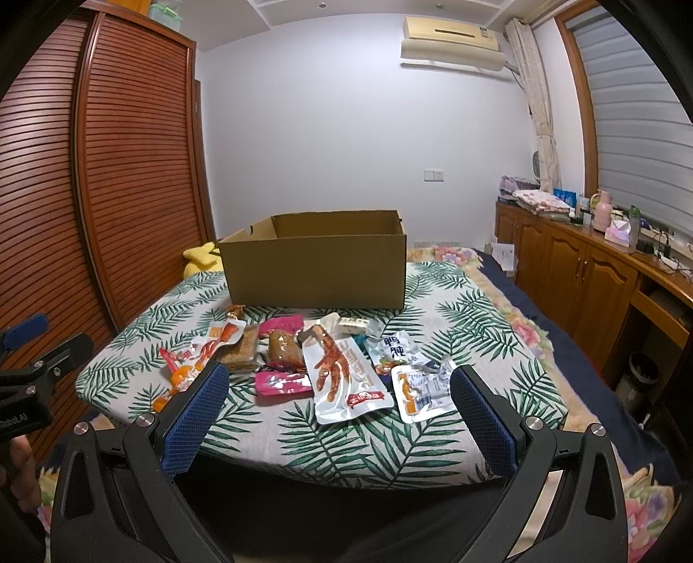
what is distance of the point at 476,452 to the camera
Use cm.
about 18.0 cm
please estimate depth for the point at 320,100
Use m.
about 1.755 m
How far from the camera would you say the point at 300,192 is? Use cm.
about 209.8 cm
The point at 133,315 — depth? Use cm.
about 77.3 cm
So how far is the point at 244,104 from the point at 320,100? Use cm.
about 65.4 cm
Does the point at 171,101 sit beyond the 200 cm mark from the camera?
no
